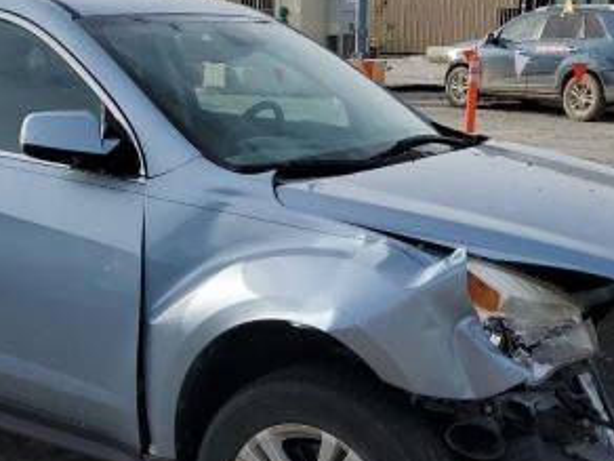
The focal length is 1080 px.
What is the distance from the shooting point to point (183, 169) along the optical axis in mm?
3230

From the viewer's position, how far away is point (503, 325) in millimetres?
2833

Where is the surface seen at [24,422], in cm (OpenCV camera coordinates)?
(-95, 64, 353)

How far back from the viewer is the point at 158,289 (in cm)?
316

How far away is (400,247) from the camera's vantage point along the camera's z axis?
9.52 feet

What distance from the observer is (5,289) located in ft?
11.2

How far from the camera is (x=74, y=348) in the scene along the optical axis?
3312 millimetres

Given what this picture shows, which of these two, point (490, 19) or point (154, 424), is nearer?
point (154, 424)

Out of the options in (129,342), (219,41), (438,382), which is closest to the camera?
(438,382)

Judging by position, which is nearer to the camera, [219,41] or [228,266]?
[228,266]

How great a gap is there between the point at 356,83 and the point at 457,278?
1.85m

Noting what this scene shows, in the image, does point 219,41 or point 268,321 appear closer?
point 268,321

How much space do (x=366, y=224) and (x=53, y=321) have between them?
3.49ft

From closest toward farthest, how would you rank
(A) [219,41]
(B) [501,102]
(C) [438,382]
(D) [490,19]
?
(C) [438,382] < (A) [219,41] < (B) [501,102] < (D) [490,19]

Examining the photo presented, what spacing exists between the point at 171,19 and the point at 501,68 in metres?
15.2

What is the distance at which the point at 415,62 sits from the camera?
32495 millimetres

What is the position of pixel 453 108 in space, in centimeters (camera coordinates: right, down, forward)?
(257, -216, 1974)

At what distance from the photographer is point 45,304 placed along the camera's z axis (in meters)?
3.34

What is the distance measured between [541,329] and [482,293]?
0.67 ft

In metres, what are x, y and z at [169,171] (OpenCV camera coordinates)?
(-0.42, -0.18, 3.23)

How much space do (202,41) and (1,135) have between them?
0.82 metres

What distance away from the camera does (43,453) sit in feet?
13.9

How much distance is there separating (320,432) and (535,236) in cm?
78
